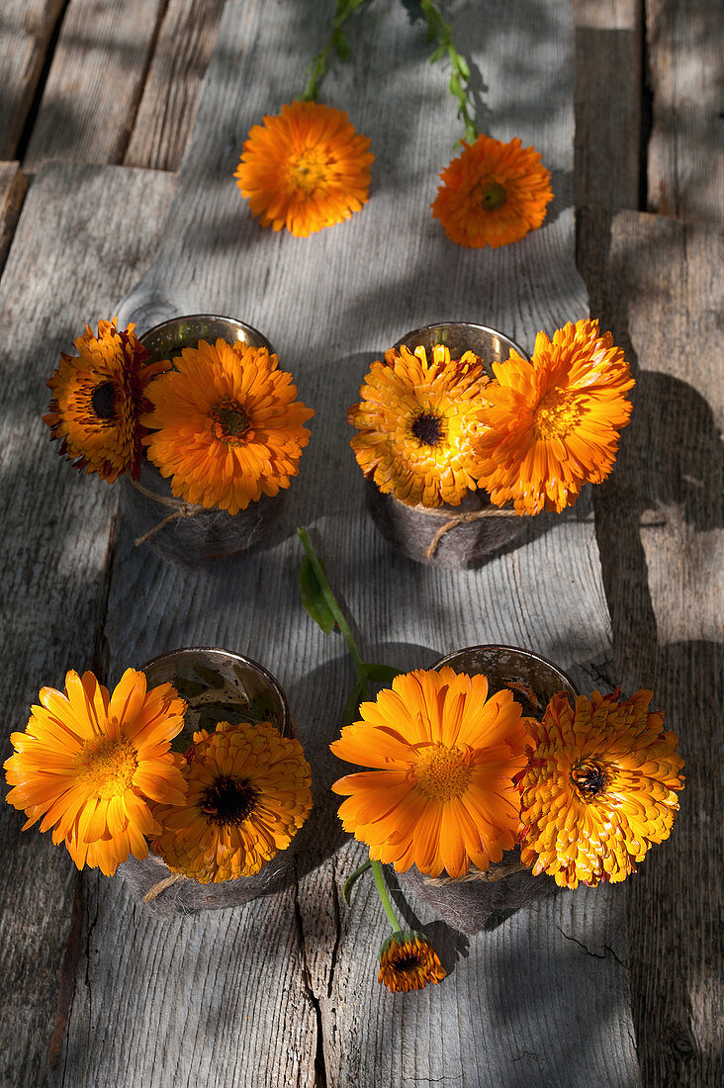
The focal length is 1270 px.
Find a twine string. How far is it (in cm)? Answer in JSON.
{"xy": [461, 521], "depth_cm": 47.5}
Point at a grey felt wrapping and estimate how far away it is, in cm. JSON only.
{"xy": [201, 891], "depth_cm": 41.4}
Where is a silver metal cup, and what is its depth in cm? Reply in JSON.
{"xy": [155, 488], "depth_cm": 45.8}
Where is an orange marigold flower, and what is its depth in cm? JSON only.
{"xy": [434, 772], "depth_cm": 39.7}
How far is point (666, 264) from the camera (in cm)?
63.1
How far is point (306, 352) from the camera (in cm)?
56.4
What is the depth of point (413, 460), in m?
0.45
